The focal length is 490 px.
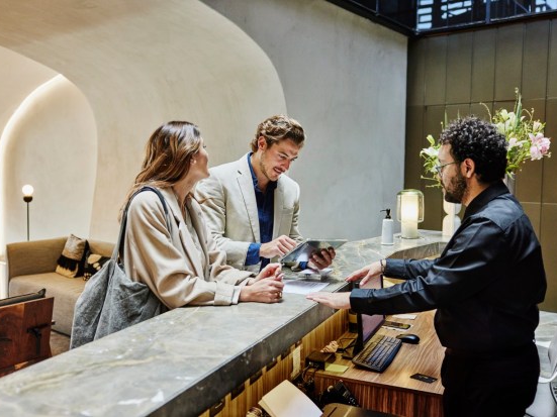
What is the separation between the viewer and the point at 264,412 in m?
1.43

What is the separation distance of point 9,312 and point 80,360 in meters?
3.40

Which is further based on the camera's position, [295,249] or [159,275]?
[295,249]

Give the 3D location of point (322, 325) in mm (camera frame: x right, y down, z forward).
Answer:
(194, 511, 2125)

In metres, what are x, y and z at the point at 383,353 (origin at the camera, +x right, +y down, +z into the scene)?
(0.44, 0.61, 2.04)

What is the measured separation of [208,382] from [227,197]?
147 centimetres

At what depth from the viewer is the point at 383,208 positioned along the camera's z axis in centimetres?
622

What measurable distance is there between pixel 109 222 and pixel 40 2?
3.38 meters

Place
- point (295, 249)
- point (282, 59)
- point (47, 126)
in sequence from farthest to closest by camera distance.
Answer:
point (47, 126)
point (282, 59)
point (295, 249)

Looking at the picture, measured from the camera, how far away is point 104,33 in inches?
179

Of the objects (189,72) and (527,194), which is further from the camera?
(527,194)

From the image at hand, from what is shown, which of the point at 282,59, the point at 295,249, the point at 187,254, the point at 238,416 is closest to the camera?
the point at 238,416

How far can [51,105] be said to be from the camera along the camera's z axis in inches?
343

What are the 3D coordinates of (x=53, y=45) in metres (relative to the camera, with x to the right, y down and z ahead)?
(-2.33, -1.68, 4.98)

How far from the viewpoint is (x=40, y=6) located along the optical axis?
13.3ft

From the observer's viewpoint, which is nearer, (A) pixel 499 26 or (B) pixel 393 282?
(B) pixel 393 282

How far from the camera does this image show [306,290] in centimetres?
189

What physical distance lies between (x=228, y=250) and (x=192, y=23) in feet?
8.31

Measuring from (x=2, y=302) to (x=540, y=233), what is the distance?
577cm

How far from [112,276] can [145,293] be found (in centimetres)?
14

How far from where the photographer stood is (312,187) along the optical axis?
4.98 meters

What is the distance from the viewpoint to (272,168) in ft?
7.90

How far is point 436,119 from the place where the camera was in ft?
21.1
